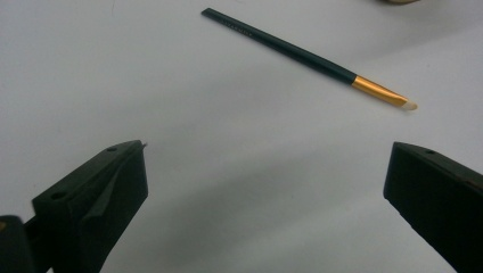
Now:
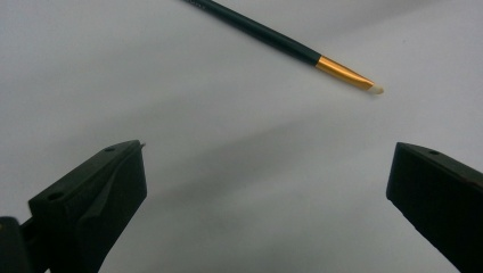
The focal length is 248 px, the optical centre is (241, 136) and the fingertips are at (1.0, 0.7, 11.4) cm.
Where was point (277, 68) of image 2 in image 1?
[316, 86]
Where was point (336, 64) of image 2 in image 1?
[371, 82]
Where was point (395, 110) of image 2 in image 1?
[430, 125]
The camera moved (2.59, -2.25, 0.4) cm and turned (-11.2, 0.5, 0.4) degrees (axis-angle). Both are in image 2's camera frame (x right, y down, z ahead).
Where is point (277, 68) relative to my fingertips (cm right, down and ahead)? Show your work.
In image 1: (316, 86)
Lens distortion: small
Corrected for the turn = (316, 86) rotated by (11.2, -0.5, -0.4) degrees = (318, 32)
Shift in x = 318 - 277 = 41 px
Pixels from centre = 318 - 241 = 77 px
Depth = (focal length * move right - pixels from centre * move ahead) / shift = (248 * 2.59 - 77 * 0.4) / 41 = (642.32 - 30.8) / 41 = 611.52 / 41 = 14.9 cm
Right of the camera = (x - centre x) * depth / focal length = (277 - 241) * 14.9 / 248 = 2.2 cm
Down from the camera = (y - centre y) * depth / focal length = (68 - 136) * 14.9 / 248 = -4.1 cm
Offset = (right, down, depth) - fingertips = (2.2, -4.1, 14.9) - (1.0, 0.7, 11.4) = (1.2, -4.8, 3.5) cm
Between the fingers? no
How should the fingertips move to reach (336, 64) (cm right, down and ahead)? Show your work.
In image 1: (371, 82)
Lens distortion: small
Corrected for the turn = (371, 82) rotated by (11.2, -0.5, -0.4) degrees = (376, 28)
Shift in x = 376 - 336 = 40 px
Pixels from centre = 376 - 241 = 135 px
Depth = (focal length * move right - pixels from centre * move ahead) / shift = (248 * 2.59 - 135 * 0.4) / 40 = (642.32 - 54) / 40 = 588.32 / 40 = 14.7 cm
Right of the camera = (x - centre x) * depth / focal length = (336 - 241) * 14.7 / 248 = 5.6 cm
Down from the camera = (y - centre y) * depth / focal length = (64 - 136) * 14.7 / 248 = -4.3 cm
Offset = (right, down, depth) - fingertips = (5.6, -4.3, 14.7) - (1.0, 0.7, 11.4) = (4.6, -5.0, 3.3) cm
Between the fingers? no
